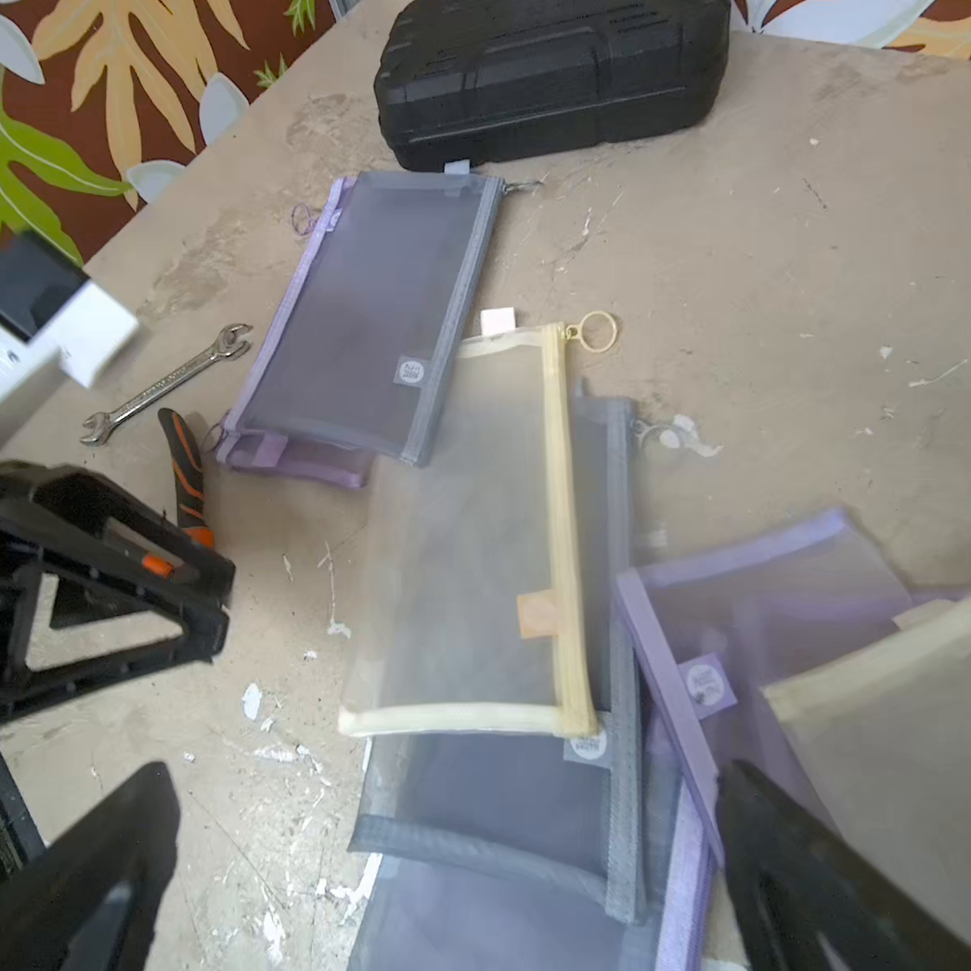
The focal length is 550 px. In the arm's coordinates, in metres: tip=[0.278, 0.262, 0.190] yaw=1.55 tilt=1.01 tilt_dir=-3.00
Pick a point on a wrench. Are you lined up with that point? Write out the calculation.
Wrench: pixel (228, 349)
Going straight down, the gripper lands at: (536, 810)
Gap right in the picture ≈ -0.218 m
Gap up in the picture ≈ 0.293 m
Picture right, in the arm's axes = (cos(yaw), sin(yaw)) = (cos(1.55), sin(1.55)) = (0.021, 1.000)
Picture up, in the arm's axes = (-sin(yaw), cos(yaw)) = (-1.000, 0.021)
Move = gap right · picture right + gap up · picture up = -0.218 · (0.021, 1.000) + 0.293 · (-1.000, 0.021) = (-0.298, -0.212) m
New position = tip + move = (0.278, 0.262) + (-0.298, -0.212) = (-0.020, 0.050) m
Length of the move = √((-0.298)² + (-0.212)²) = 0.366 m
Lined up (within 0.02 m)? 0.366 ≥ 0.02, so no
